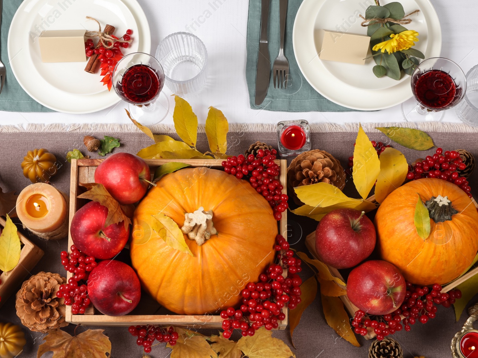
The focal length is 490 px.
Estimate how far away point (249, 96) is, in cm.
91.2
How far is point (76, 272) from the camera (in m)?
0.711
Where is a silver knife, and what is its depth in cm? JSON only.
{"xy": [264, 43], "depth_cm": 91.2}
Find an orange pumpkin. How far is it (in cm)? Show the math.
Position in the image: (215, 252)
Edges: (159, 302), (245, 182)
Size in pixels = √((245 − 159)² + (302 − 182)²) = 148 px
Actual size ≈ 20.9 cm
Depth = focal length × actual size / size in pixels = 490 × 20.9 / 148 = 69.2 cm
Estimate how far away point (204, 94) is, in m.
0.916
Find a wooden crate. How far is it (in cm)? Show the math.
Position in the image: (194, 321)
Edges: (94, 159), (197, 326)
Size in pixels = √((197 − 94)² + (326 − 159)²) = 196 px
Actual size ≈ 28.8 cm
Depth = focal length × actual size / size in pixels = 490 × 28.8 / 196 = 72.0 cm
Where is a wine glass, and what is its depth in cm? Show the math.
Position in the image: (141, 87)
Edges: (128, 54), (156, 123)
Size in pixels = √((156 − 128)² + (123 − 54)²) = 74 px
Actual size ≈ 13.0 cm
Depth = focal length × actual size / size in pixels = 490 × 13.0 / 74 = 86.1 cm
